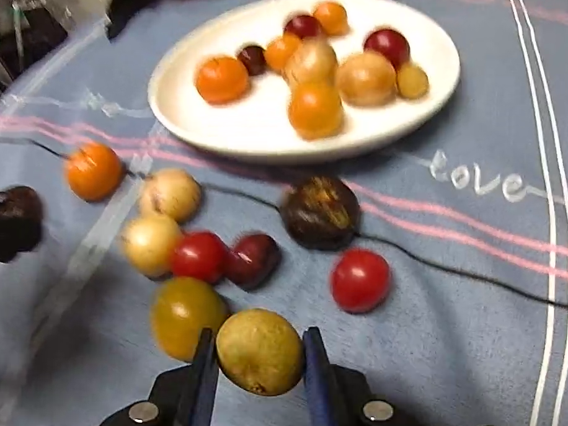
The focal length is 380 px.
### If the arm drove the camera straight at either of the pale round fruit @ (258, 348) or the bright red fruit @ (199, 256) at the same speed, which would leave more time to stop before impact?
the bright red fruit

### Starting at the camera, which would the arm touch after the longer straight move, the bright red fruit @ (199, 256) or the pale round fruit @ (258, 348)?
the bright red fruit

